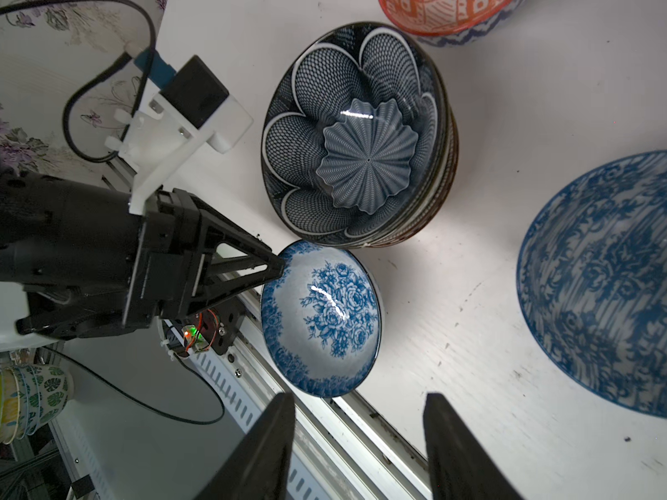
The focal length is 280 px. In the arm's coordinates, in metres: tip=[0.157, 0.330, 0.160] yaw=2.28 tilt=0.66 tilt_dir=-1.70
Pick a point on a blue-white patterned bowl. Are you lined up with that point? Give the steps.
Blue-white patterned bowl: at (635, 259)
Spot straight below the gripper: (440, 317)
Error right in the image: about 0.116 m
Error up in the image: about 0.046 m
Image right, in the arm's axes = (cos(yaw), sin(yaw)) = (cos(2.28), sin(2.28)) = (-0.651, 0.759)
Image up, in the arm's axes = (-sin(yaw), cos(yaw)) = (-0.759, -0.651)
Move = error right * image right + error up * image up = 0.116 * (-0.651, 0.759) + 0.046 * (-0.759, -0.651) = (-0.110, 0.058) m
New position = tip + move = (0.157, 0.330) + (-0.110, 0.058) = (0.047, 0.388) m
Length of the move = sqrt((-0.110)^2 + 0.058^2) = 0.124 m
Lined up (within 0.02 m)? 0.124 >= 0.02, so no
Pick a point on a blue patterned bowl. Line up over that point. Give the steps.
Blue patterned bowl: at (355, 132)
Spot straight below the gripper: (440, 317)
Error right in the image: about -0.046 m
Error up in the image: about 0.128 m
Image right, in the arm's axes = (cos(yaw), sin(yaw)) = (cos(2.28), sin(2.28)) = (-0.651, 0.759)
Image up, in the arm's axes = (-sin(yaw), cos(yaw)) = (-0.759, -0.651)
Move = error right * image right + error up * image up = -0.046 * (-0.651, 0.759) + 0.128 * (-0.759, -0.651) = (-0.067, -0.118) m
New position = tip + move = (0.157, 0.330) + (-0.067, -0.118) = (0.090, 0.212) m
Length of the move = sqrt((-0.067)^2 + (-0.118)^2) = 0.136 m
Lined up already (within 0.02 m)? 0.136 >= 0.02, so no
